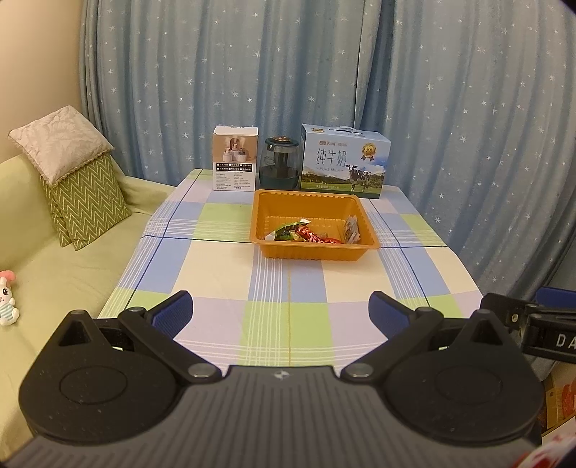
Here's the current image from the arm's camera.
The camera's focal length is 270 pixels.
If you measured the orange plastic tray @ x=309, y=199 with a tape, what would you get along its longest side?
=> roughly 278 mm
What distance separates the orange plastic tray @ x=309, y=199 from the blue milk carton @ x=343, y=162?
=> roughly 207 mm
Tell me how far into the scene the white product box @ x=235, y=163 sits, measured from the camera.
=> roughly 792 mm
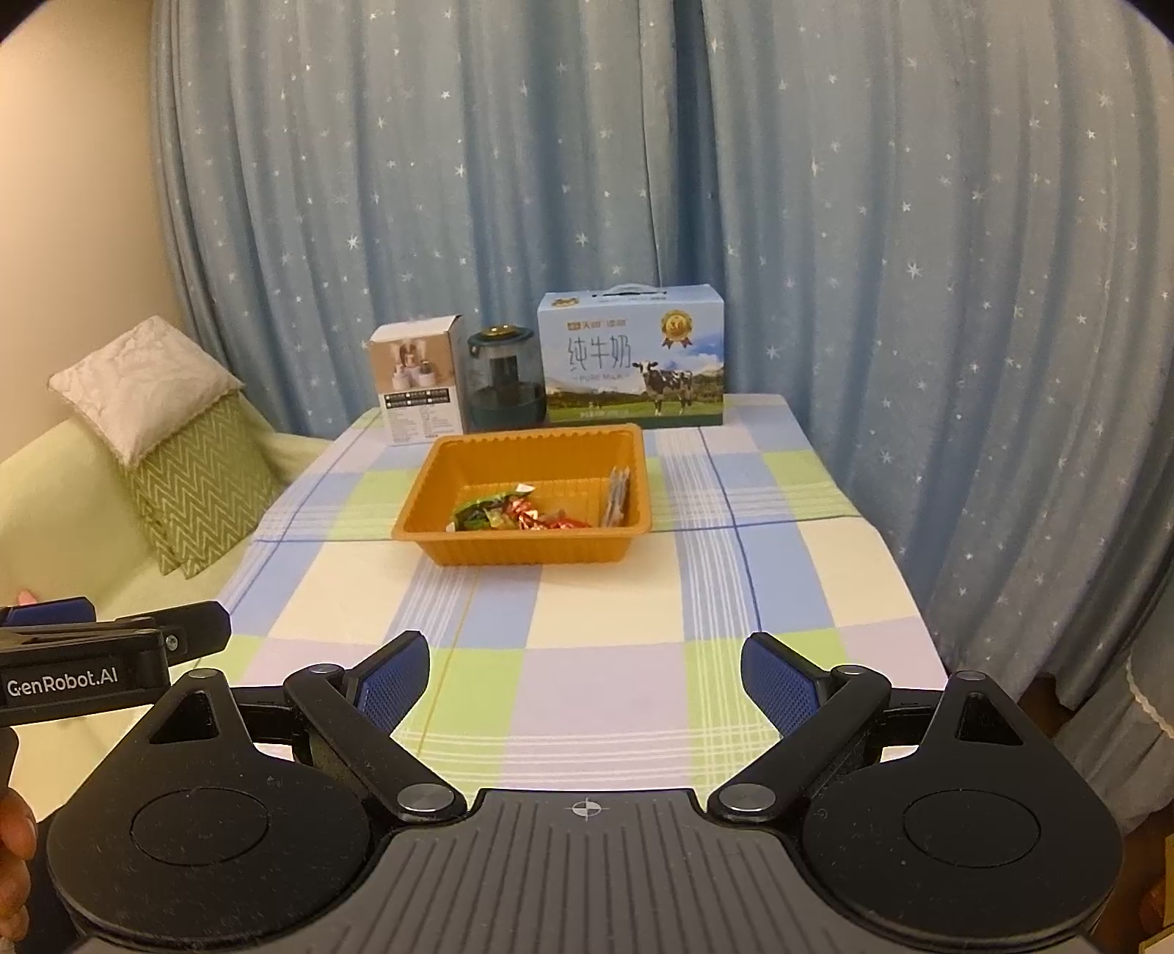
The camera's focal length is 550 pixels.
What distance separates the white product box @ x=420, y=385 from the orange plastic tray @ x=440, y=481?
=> roughly 228 mm
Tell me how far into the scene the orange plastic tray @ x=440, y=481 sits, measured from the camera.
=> roughly 686 mm
